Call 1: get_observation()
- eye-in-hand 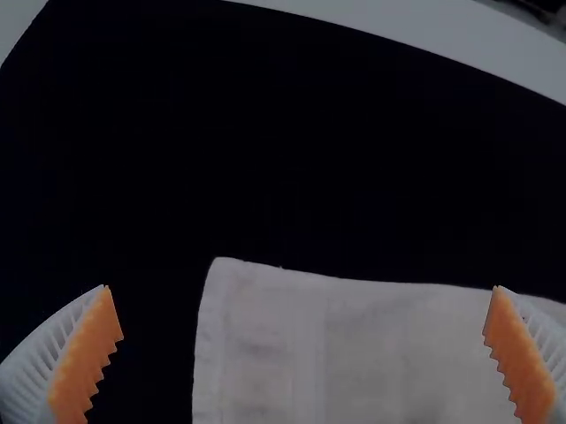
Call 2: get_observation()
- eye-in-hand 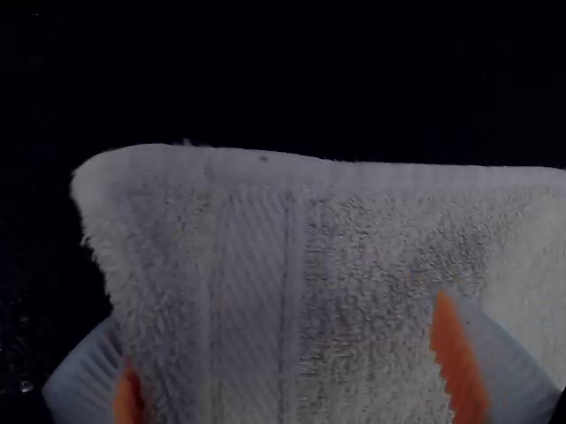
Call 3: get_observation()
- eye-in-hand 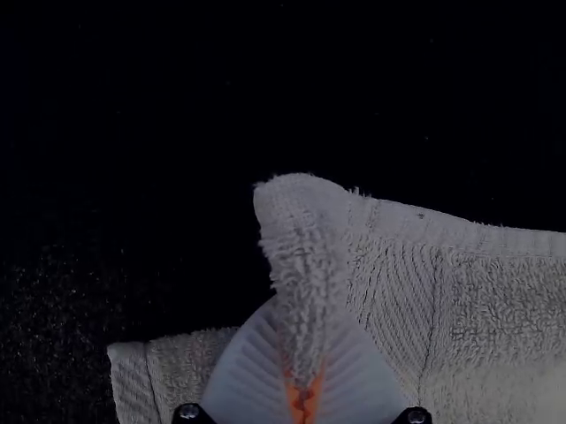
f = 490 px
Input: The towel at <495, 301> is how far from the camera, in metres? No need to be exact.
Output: 0.15 m
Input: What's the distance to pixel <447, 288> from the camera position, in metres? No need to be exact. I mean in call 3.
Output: 0.15 m
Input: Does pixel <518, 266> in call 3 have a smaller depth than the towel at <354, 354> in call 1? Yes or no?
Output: yes
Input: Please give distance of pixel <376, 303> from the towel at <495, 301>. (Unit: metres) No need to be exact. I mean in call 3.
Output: 0.04 m
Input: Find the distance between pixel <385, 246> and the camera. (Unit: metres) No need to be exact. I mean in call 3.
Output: 0.15 m
